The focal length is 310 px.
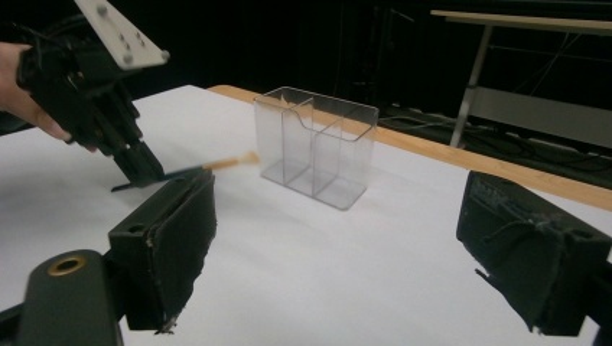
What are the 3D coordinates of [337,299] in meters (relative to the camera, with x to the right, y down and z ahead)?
(0.025, 0.102, 0.252)

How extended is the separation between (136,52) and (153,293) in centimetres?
24.6

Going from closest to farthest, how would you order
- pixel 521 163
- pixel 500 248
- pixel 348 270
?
pixel 500 248 → pixel 348 270 → pixel 521 163

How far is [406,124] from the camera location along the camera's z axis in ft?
6.716

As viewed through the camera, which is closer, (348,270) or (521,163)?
(348,270)

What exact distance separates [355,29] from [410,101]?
0.916m

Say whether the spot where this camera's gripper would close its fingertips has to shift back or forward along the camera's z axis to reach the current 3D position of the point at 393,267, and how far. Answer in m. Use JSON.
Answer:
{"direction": "forward", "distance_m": 0.167}

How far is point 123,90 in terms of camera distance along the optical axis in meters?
0.292

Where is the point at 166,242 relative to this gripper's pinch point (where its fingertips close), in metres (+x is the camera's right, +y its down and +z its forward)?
(-0.039, 0.009, -0.045)

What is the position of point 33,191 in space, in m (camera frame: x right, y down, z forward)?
(-0.319, 0.022, 0.365)

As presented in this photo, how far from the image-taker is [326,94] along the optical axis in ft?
5.297

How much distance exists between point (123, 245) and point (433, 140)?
1983 mm

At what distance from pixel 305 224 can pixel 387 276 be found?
0.320ft

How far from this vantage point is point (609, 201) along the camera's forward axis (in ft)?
1.311

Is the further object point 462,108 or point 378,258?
point 462,108

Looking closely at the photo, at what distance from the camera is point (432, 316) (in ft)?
0.787

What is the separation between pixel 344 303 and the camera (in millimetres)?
248

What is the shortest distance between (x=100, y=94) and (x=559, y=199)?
1.643 ft

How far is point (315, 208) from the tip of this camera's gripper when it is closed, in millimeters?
239

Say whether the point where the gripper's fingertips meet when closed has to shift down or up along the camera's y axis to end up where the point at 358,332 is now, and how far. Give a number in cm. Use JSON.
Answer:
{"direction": "down", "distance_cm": 11.0}

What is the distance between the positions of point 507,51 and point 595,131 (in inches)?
22.82

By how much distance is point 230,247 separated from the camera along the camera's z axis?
29.7cm

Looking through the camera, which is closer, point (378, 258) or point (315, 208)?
point (378, 258)

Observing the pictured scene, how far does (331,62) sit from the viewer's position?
1.489 metres

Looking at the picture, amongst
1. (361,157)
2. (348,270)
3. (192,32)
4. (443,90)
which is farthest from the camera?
(443,90)

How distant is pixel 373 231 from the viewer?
31.9 cm

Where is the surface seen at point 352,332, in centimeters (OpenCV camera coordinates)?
(3.5, 11.7, 22.8)
